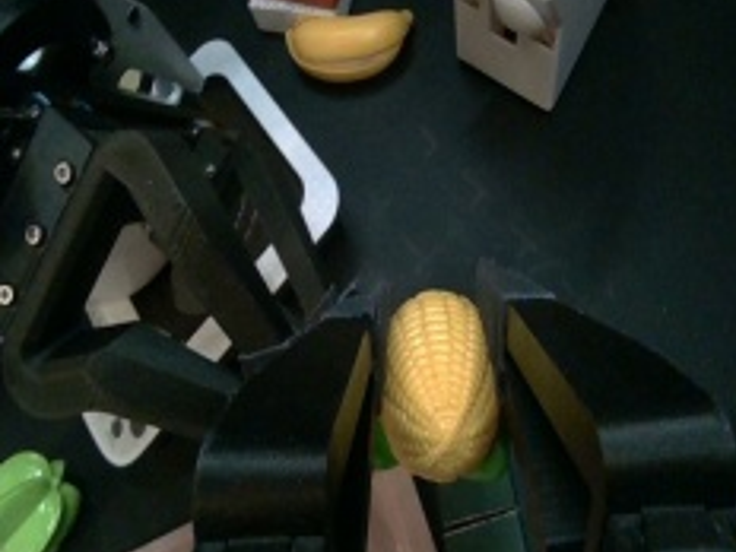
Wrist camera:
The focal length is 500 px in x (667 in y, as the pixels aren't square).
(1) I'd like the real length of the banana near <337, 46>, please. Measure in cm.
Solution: 7.7
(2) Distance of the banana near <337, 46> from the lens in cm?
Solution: 33.5
